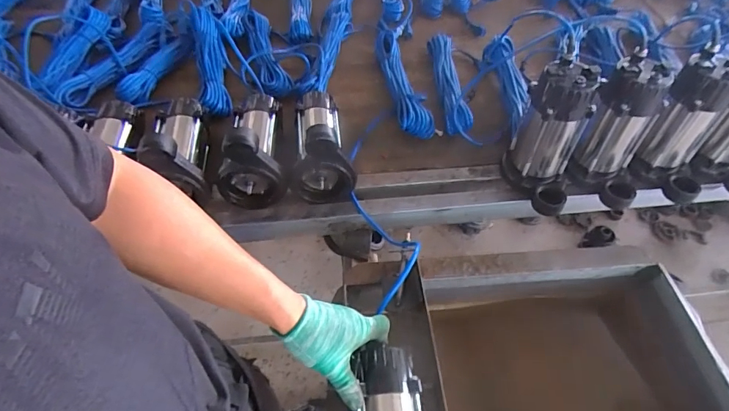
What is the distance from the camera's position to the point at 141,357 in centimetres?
29.0

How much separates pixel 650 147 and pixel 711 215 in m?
1.253

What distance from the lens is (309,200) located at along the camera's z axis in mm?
784

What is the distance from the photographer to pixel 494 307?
0.801 metres

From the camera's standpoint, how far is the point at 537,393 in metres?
0.734

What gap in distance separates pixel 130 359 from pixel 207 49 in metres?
0.899

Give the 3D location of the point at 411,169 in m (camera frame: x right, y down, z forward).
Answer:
(0.096, -0.072, 0.854)

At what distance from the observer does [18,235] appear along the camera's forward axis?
21.3 centimetres

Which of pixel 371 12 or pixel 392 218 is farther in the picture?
pixel 371 12

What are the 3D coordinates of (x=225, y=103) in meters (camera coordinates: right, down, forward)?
(-0.303, -0.223, 0.913)

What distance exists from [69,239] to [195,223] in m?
0.190

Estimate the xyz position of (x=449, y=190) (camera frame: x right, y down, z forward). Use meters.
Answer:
(0.167, -0.029, 0.818)

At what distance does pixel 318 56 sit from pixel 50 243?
90.2 cm

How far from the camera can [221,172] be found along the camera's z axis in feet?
2.376

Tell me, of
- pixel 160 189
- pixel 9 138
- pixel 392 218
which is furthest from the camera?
pixel 392 218

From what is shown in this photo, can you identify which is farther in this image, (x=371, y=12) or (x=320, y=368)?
(x=371, y=12)

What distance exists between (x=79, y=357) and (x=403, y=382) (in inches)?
14.51

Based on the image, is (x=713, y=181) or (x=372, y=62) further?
(x=372, y=62)

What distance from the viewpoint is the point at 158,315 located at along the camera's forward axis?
1.076 feet

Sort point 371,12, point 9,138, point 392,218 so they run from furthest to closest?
1. point 371,12
2. point 392,218
3. point 9,138

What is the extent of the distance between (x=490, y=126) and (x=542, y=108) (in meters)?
0.320

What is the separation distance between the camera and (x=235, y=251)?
1.479ft

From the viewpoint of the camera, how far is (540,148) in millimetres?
757
